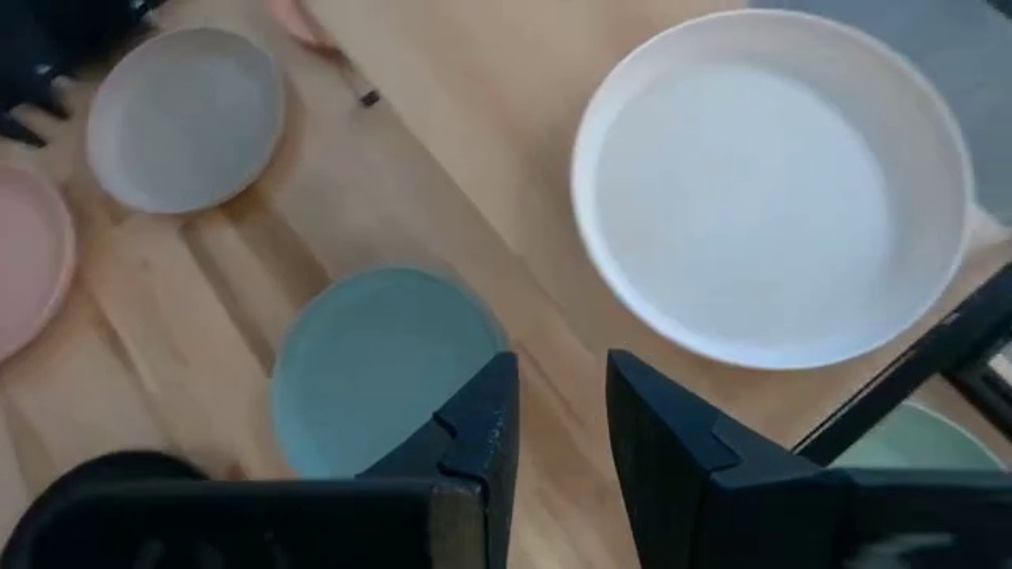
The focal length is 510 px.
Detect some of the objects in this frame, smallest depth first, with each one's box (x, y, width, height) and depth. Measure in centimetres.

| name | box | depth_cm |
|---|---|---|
| white bowl | [572, 9, 400, 359] | 26.2 |
| light green plate | [833, 403, 171, 68] | 35.1 |
| teal plate | [272, 267, 236, 212] | 41.7 |
| pink plate | [0, 164, 74, 198] | 46.4 |
| white bowl | [87, 28, 198, 185] | 48.2 |

